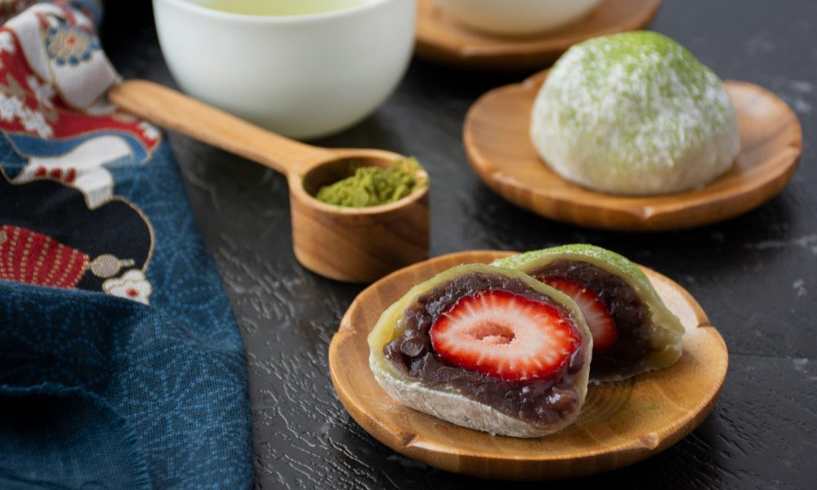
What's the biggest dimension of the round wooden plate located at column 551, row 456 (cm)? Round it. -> 9
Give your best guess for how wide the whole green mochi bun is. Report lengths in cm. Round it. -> 6
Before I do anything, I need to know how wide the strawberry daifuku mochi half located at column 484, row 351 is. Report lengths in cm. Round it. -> 5
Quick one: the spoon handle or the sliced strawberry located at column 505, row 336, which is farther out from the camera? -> spoon handle
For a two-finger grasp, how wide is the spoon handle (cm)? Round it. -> 1
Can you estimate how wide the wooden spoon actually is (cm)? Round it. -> 3
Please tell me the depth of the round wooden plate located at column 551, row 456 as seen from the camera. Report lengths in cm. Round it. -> 36
